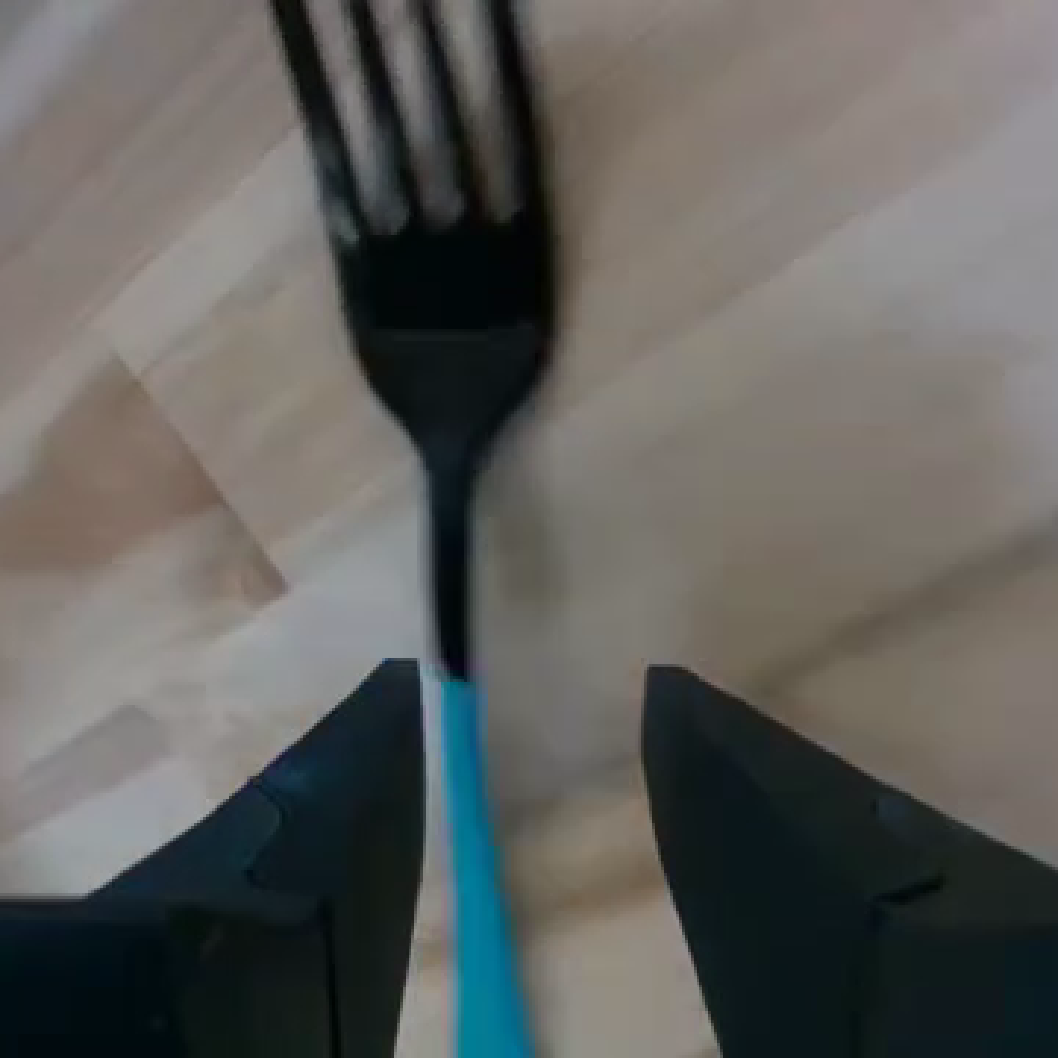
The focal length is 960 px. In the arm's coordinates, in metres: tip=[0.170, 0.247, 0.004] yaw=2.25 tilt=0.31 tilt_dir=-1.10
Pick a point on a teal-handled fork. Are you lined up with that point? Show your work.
Teal-handled fork: pixel (448, 327)
Spot straight below the gripper: (558, 663)
Error right in the image ≈ -0.013 m
Error up in the image ≈ 0.041 m
Image right, in the arm's axes = (cos(yaw), sin(yaw)) = (cos(2.25), sin(2.25)) = (-0.628, 0.778)
Image up, in the arm's axes = (-sin(yaw), cos(yaw)) = (-0.778, -0.628)
Move = error right * image right + error up * image up = -0.013 * (-0.628, 0.778) + 0.041 * (-0.778, -0.628) = (-0.024, -0.036) m
Target = tip + move = (0.170, 0.247) + (-0.024, -0.036) = (0.146, 0.211) m
Distance to move = sqrt((-0.024)^2 + (-0.036)^2) = 0.043 m
Lined up (within 0.02 m)? 0.043 >= 0.02, so no
